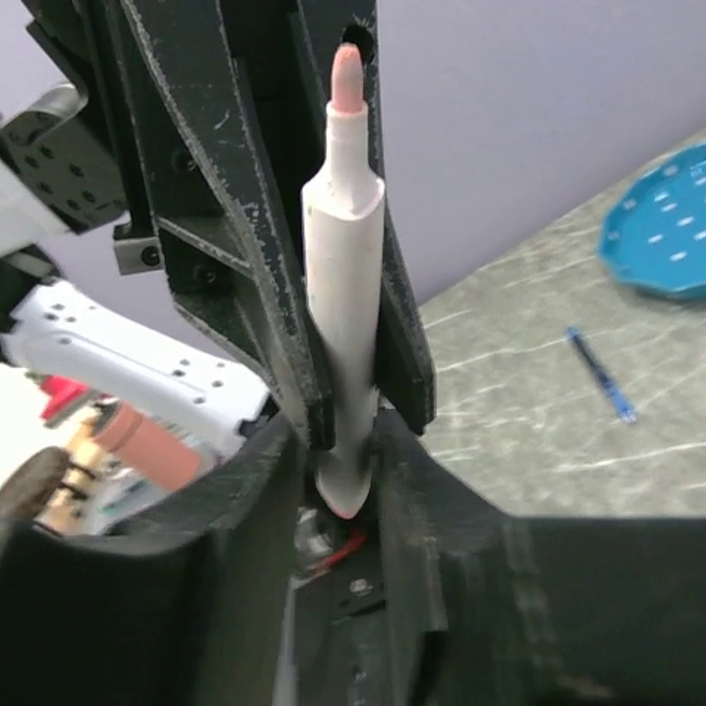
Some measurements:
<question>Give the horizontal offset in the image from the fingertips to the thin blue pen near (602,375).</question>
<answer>Looks like 19.5 centimetres to the right.</answer>
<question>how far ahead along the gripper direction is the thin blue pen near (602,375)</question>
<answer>The thin blue pen near (602,375): 19.6 centimetres.</answer>
